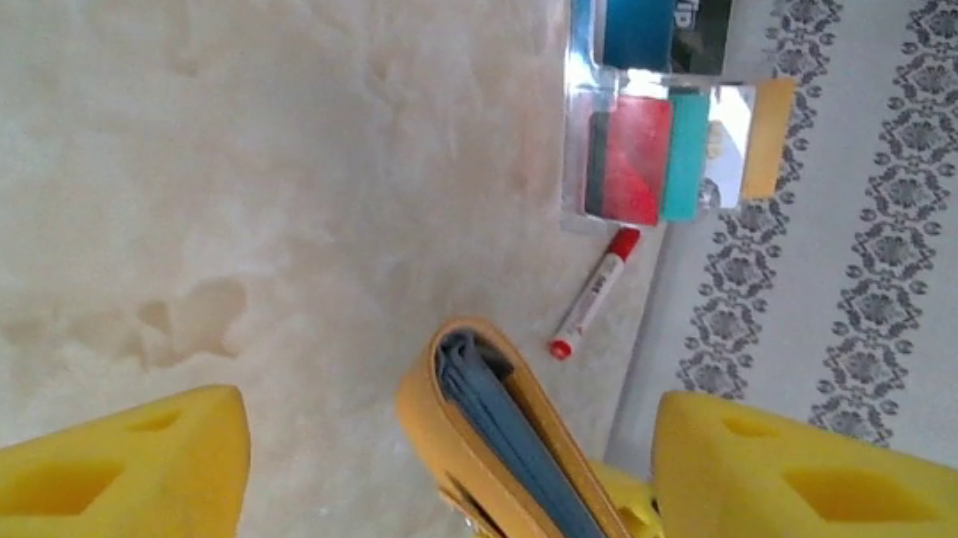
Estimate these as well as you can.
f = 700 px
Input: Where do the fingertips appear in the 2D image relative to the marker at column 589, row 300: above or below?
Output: below
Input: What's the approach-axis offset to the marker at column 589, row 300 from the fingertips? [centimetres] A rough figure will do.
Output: approx. 35 centimetres
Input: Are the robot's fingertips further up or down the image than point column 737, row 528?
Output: up
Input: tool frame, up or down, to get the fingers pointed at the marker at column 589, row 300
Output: down
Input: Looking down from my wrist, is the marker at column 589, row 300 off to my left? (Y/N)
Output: N
